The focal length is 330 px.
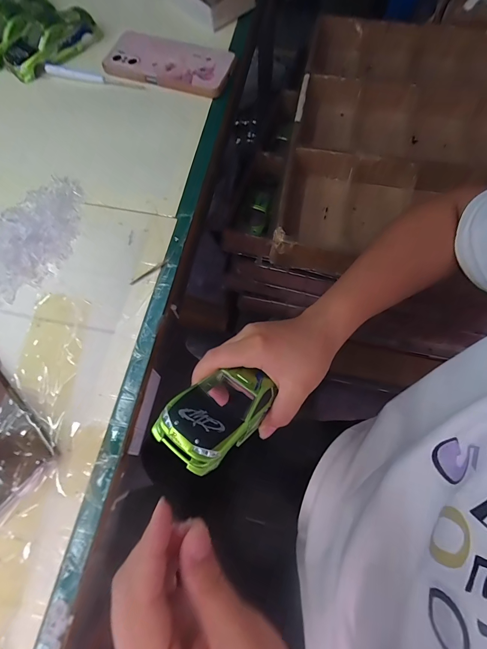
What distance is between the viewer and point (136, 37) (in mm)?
424

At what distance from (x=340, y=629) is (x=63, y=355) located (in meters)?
0.364

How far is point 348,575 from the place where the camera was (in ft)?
1.042

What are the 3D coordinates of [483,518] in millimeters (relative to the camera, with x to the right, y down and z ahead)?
(152, 122, 207)

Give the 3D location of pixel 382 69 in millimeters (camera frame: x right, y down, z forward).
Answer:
(228, -419, 539)

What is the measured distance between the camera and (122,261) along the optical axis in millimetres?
328

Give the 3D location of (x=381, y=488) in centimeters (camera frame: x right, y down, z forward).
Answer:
(13.1, 15.5, 31.1)

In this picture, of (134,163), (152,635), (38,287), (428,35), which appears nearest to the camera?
(152,635)

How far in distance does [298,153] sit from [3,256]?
0.365m

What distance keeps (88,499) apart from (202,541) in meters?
0.139

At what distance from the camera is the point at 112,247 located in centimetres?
33.3

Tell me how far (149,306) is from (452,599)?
12.02 inches

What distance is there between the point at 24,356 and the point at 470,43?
69.7cm

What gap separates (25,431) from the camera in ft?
0.859

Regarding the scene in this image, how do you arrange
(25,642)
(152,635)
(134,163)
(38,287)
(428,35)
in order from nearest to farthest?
(152,635)
(25,642)
(38,287)
(134,163)
(428,35)

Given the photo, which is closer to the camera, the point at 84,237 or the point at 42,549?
the point at 42,549

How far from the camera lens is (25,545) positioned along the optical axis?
0.243 m

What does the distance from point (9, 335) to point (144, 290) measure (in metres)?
0.128

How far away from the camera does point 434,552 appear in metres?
0.230

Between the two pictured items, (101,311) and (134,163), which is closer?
(101,311)

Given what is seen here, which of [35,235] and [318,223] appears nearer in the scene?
[35,235]

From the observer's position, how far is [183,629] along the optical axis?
15.3 cm

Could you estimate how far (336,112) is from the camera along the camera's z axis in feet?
1.640
